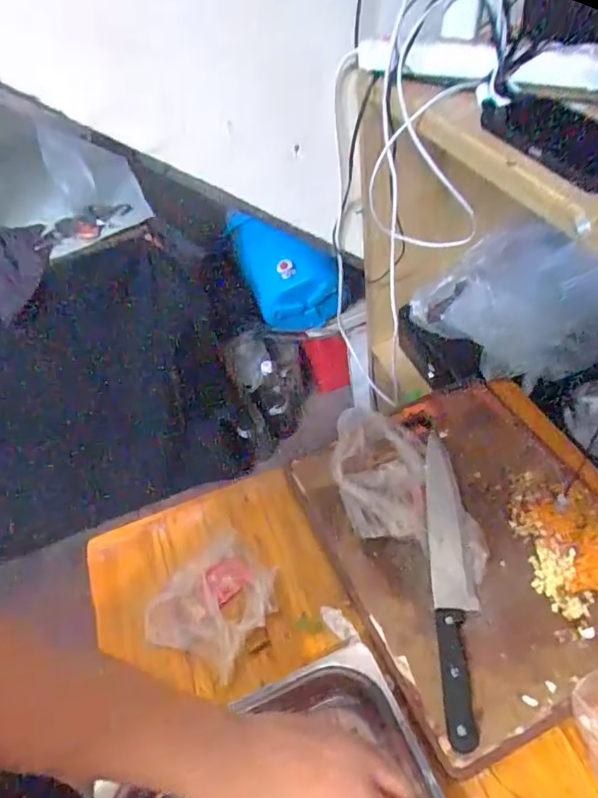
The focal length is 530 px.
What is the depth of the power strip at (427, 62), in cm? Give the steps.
Edges: (357, 57), (497, 62)
Real size across the line of sight ≈ 15.9 cm
Apparent size = √((497 - 357)² + (62 - 57)²) = 140 px
Depth = focal length × real size / apparent size = 530 × 15.9 / 140 = 60.2 cm
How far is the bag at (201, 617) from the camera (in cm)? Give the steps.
Edges: (231, 529), (157, 646)
Real size across the line of sight ≈ 15.3 cm
Apparent size = √((231 - 157)² + (646 - 529)²) = 138 px
Depth = focal length × real size / apparent size = 530 × 15.3 / 138 = 58.8 cm
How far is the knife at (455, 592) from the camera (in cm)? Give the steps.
Edges: (435, 433), (467, 754)
Real size across the line of sight ≈ 34.0 cm
Apparent size = √((467 - 435)² + (754 - 433)²) = 323 px
Depth = focal length × real size / apparent size = 530 × 34.0 / 323 = 55.8 cm
